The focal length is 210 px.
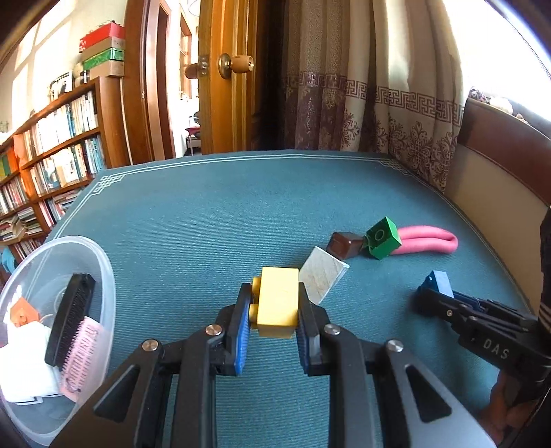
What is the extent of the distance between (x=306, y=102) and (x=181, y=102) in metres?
2.77

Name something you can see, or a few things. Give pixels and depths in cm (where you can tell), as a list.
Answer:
- clear plastic container [106,275]
- black comb [70,320]
- bookshelf [58,148]
- teal desk [214,214]: 25.6 cm
- wooden door [224,90]: 44.2 cm
- pink comb [80,358]

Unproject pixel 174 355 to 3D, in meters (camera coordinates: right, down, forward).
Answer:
(-0.037, 0.046, 0.065)

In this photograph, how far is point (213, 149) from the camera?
47.8 cm

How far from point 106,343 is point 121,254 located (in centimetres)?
13.2

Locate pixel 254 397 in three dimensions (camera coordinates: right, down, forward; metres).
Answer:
(-0.011, 0.104, 0.107)

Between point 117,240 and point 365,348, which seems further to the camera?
point 117,240

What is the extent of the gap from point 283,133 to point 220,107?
336mm

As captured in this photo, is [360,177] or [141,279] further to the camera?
[360,177]

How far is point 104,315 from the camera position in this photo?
0.337ft

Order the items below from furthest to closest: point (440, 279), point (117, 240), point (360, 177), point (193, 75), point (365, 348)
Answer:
point (193, 75) > point (360, 177) > point (117, 240) > point (440, 279) > point (365, 348)

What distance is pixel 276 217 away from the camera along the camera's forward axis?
0.829ft

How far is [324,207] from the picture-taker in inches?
10.79

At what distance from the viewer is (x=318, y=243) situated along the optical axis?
0.22m

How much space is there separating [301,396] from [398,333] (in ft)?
0.31

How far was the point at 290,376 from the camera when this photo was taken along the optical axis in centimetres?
11.9

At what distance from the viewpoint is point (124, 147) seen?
889 mm

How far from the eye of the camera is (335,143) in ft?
1.81
